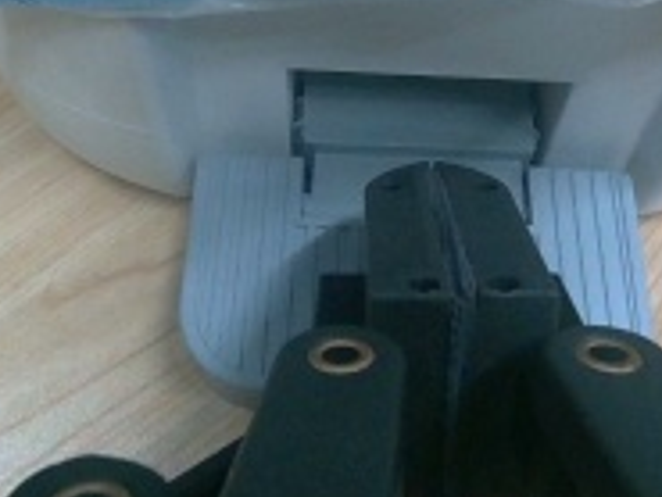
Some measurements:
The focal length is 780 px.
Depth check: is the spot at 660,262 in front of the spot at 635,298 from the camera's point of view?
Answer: No.
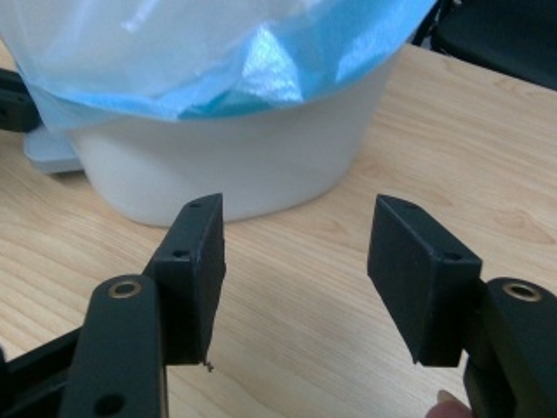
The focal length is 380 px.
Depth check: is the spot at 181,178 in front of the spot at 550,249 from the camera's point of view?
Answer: Yes.
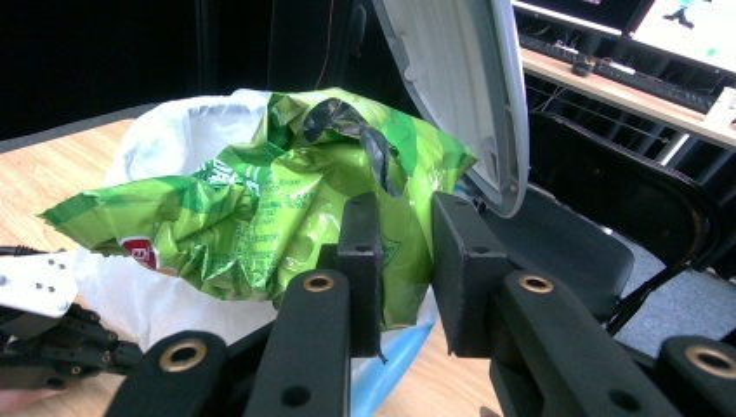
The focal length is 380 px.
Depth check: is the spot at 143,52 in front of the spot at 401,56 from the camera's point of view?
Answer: No.
